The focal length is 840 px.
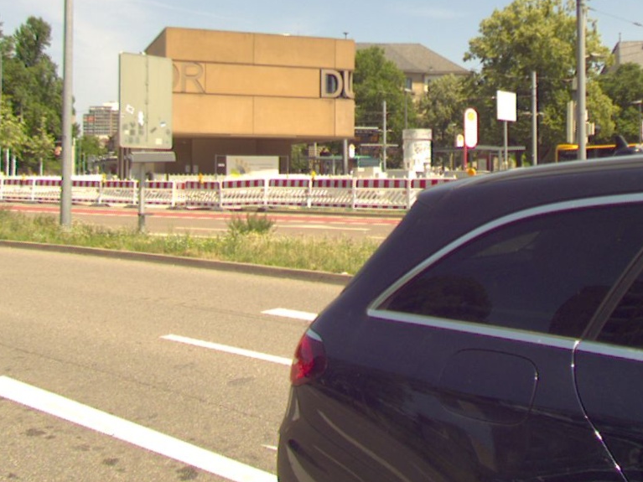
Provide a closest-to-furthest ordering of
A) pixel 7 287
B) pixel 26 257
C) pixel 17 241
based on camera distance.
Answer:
pixel 7 287 < pixel 26 257 < pixel 17 241

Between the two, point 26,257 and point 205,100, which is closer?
point 26,257

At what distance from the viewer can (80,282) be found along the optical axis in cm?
1060

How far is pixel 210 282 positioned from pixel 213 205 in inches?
802

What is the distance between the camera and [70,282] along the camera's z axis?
1065 cm

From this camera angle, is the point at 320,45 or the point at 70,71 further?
the point at 320,45

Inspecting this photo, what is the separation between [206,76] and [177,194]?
7854 mm

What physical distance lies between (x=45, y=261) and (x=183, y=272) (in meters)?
2.93

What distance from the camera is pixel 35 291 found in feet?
33.1

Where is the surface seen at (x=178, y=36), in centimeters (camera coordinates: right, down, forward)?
(-652, -898, 3718)

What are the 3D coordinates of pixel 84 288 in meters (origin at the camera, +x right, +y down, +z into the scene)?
(-2.82, 0.52, 10.12)

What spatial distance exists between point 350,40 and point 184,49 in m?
8.06

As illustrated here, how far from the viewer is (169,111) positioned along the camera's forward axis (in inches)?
600

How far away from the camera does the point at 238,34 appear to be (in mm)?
38065

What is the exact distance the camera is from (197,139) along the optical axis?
38929 mm

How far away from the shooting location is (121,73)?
14.3 metres

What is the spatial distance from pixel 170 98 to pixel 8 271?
15.7 ft

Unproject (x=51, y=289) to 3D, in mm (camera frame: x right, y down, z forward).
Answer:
(-3171, 528, 10031)

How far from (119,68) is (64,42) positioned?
8.02ft

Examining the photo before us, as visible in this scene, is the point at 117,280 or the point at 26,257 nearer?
the point at 117,280

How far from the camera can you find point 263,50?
126 ft

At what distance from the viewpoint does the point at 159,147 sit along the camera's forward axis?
15084 millimetres

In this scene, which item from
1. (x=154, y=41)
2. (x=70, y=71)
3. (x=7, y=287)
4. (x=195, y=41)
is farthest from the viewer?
(x=154, y=41)
